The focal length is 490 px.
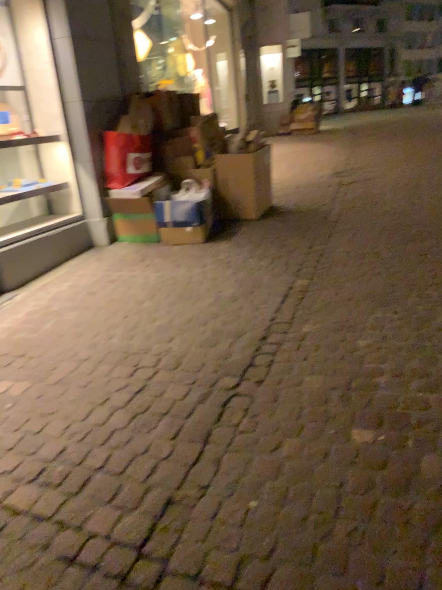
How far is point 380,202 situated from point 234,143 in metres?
1.50

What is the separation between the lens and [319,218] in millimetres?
4547

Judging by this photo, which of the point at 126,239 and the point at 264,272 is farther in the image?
the point at 126,239

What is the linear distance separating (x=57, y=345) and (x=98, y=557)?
147 centimetres

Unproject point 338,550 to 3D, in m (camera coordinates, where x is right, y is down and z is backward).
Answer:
(0.33, 0.74, -1.39)

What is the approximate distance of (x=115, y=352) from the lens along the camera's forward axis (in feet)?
8.69

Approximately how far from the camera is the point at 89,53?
432 cm

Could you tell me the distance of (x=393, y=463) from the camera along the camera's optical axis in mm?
1646

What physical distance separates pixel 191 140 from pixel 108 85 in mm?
940

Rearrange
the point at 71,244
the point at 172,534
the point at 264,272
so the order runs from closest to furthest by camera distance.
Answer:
1. the point at 172,534
2. the point at 264,272
3. the point at 71,244

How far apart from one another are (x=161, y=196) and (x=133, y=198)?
0.25 m

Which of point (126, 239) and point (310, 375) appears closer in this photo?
point (310, 375)

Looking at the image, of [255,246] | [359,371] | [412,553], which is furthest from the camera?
[255,246]

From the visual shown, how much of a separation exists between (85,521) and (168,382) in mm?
798

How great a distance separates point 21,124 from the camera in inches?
170

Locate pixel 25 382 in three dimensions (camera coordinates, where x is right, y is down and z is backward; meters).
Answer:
(-0.98, 0.47, -2.47)

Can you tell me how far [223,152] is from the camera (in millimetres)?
4746

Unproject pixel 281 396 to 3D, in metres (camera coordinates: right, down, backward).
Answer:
(0.26, 0.47, -2.13)

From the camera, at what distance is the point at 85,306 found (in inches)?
128

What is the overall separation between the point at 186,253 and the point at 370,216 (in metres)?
1.64

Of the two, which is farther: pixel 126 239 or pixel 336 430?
pixel 126 239

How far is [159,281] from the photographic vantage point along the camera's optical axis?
3.53m

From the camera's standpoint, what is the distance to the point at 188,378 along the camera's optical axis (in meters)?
2.37
